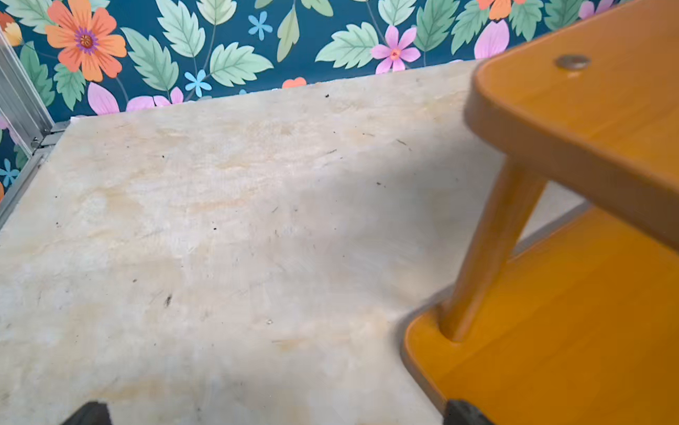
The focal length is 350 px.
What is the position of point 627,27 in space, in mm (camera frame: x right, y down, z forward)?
(84, -51, 121)

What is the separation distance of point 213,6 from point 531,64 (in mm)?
367

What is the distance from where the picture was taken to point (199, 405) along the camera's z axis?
17.7 centimetres

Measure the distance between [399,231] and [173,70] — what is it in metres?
0.324

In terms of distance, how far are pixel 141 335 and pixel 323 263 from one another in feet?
0.411

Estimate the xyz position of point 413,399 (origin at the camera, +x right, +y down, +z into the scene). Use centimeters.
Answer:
(3.6, 8.9, 18.5)

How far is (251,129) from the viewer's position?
0.375 meters

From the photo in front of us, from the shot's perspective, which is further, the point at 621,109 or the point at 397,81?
the point at 397,81

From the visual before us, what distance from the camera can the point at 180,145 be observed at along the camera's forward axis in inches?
14.07

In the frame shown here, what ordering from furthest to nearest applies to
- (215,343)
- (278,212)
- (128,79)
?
1. (128,79)
2. (278,212)
3. (215,343)

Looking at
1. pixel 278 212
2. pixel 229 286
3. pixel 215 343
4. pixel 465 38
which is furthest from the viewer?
pixel 465 38

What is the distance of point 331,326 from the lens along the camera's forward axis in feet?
0.691

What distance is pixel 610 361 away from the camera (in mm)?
199

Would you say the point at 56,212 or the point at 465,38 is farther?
the point at 465,38

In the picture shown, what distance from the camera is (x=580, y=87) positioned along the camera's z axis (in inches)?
3.96

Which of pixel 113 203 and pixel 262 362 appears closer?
pixel 262 362

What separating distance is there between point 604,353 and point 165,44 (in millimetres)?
451

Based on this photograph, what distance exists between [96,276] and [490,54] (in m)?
0.507

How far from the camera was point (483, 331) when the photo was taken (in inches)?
8.11

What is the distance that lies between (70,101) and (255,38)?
0.240 meters

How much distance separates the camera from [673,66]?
0.107 metres

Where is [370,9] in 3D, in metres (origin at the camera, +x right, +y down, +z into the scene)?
(0.031, -0.220, 0.421)

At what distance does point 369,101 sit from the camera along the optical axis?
41.0cm
